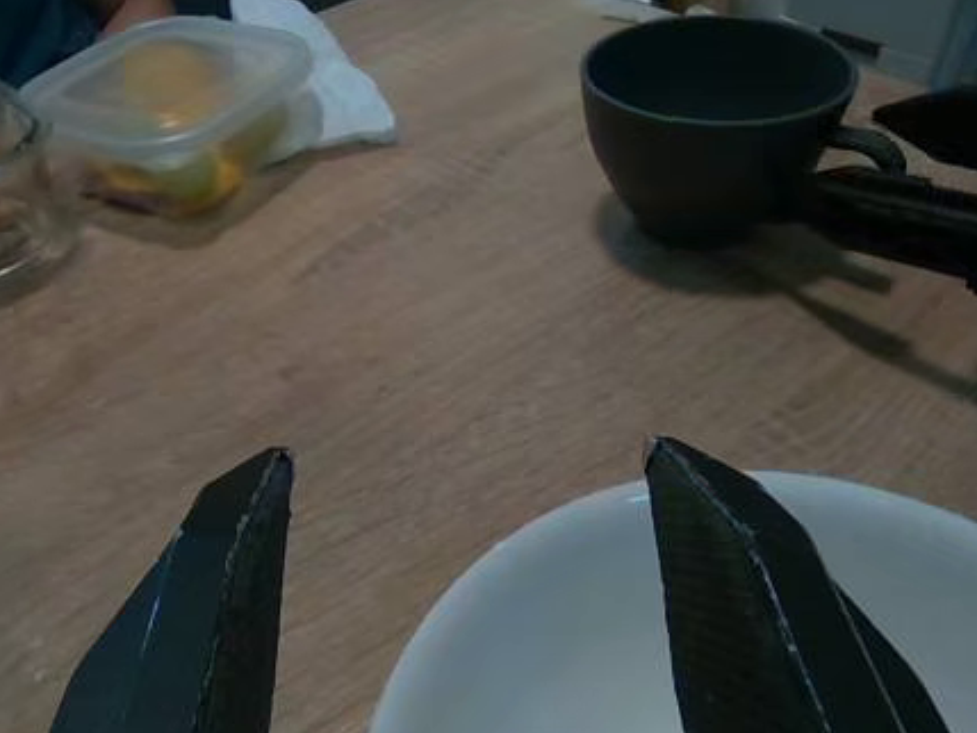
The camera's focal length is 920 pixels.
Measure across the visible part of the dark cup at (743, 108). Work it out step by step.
Physical size ≈ 9.9 cm
Endpoints: (604, 168), (850, 64)
Size in the image = √((850 − 604)² + (168 − 64)²) = 267 px
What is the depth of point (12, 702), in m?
0.25
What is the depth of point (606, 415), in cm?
30.9
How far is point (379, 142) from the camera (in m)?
0.46
